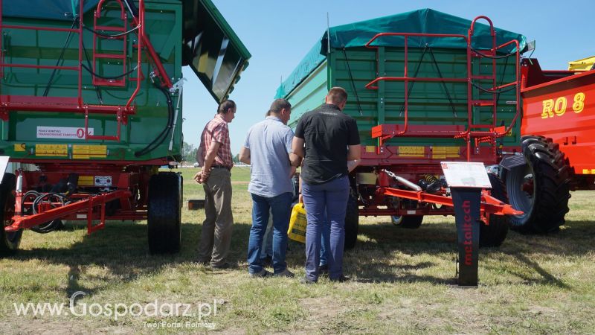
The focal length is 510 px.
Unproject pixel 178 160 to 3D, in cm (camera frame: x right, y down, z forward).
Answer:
(-169, -10, 731)

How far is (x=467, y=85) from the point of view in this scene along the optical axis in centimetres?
642

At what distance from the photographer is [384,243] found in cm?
678

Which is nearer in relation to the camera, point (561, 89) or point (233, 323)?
point (233, 323)

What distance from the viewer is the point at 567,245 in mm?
6461

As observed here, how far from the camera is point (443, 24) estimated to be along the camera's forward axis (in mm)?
6383

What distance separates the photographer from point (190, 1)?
5.66 metres

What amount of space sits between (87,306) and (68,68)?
2.22 meters

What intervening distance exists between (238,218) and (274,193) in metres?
4.94

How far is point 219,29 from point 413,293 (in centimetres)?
383

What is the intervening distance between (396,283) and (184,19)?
383cm

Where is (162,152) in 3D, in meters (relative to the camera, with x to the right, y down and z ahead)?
(-1.37, -0.15, 5.20)

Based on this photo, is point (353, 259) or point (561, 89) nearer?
point (353, 259)

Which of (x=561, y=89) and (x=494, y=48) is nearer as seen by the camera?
(x=494, y=48)

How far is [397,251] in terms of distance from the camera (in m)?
6.02

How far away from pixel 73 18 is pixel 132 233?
357 centimetres

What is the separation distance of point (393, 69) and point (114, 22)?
10.9 ft

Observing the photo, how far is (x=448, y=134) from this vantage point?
19.3 ft

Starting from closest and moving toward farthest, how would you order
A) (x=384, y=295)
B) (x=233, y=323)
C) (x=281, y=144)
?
(x=233, y=323) < (x=384, y=295) < (x=281, y=144)

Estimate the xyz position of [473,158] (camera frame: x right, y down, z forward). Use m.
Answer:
(2.15, -0.10, 6.25)

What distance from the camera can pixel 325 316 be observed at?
3484 mm

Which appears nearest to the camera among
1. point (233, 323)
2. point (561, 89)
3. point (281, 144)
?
point (233, 323)

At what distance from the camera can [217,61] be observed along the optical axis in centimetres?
705
